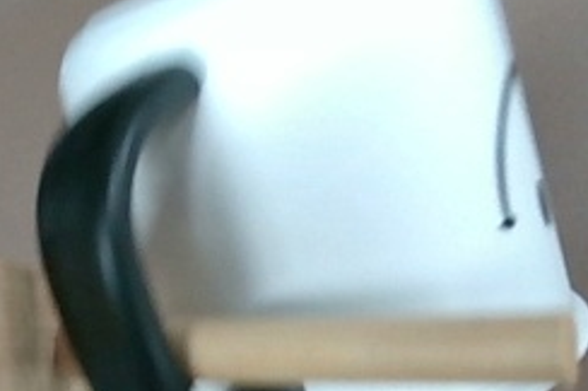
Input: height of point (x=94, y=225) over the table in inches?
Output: Its height is 13.1 inches.
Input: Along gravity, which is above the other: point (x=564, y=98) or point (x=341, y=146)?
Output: Point (x=341, y=146) is higher.
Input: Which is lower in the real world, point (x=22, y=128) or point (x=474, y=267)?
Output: It's point (x=22, y=128).
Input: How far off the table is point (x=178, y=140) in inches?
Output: It's 11.5 inches up.
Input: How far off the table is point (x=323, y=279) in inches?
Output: It's 11.4 inches up.
